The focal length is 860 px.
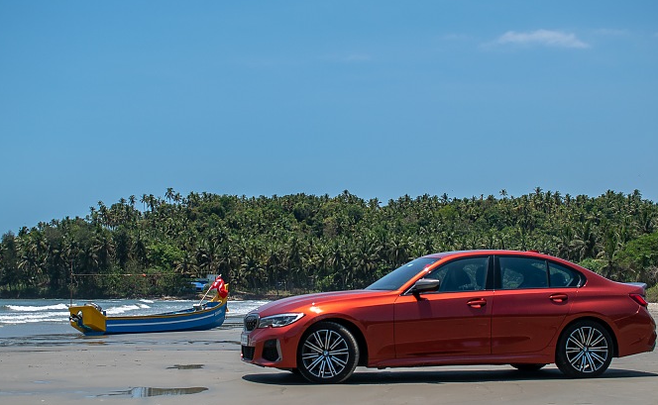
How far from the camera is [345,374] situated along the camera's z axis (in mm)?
9556

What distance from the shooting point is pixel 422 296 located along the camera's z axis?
32.2 feet

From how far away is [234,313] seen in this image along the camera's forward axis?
57.5m

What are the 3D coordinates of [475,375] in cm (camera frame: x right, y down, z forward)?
(179, 212, 1046)

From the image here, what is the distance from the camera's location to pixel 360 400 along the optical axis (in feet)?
27.5

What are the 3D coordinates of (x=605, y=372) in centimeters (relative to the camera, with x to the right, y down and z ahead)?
(346, 213, 1069)

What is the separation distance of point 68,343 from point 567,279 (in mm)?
14429

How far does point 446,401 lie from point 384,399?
0.60 meters

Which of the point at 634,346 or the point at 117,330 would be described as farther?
the point at 117,330

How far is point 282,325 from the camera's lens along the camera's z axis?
965 cm

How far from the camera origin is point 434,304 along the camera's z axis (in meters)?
9.80

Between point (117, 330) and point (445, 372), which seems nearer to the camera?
point (445, 372)

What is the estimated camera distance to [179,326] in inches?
1034

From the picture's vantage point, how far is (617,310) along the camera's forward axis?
1022 cm

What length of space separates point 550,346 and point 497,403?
2.10 meters

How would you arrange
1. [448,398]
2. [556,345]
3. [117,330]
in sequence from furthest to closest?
[117,330] → [556,345] → [448,398]

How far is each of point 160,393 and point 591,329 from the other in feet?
16.6

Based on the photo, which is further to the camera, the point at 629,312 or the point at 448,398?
the point at 629,312

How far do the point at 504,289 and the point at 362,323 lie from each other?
181 cm

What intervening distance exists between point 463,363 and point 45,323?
32401mm

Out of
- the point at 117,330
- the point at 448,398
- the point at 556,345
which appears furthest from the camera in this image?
the point at 117,330

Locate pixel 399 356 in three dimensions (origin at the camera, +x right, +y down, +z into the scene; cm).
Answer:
(80, 175, 967)

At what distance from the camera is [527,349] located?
9.98 meters
